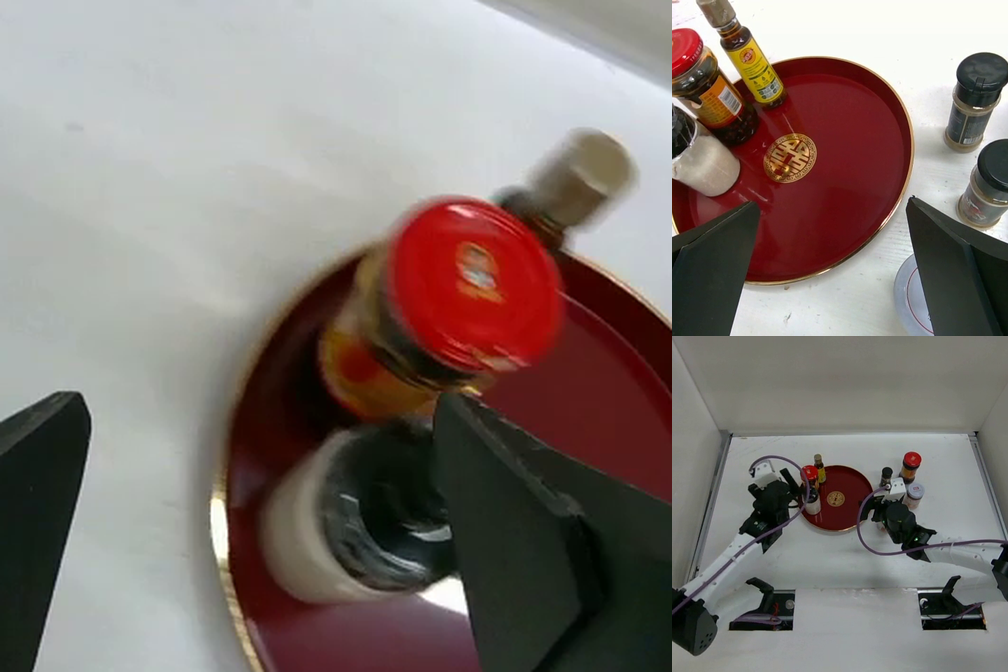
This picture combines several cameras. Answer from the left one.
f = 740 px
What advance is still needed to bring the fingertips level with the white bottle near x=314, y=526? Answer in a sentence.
I'd say 29 mm.
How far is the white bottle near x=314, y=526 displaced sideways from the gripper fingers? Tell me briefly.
Should be 16 mm right.
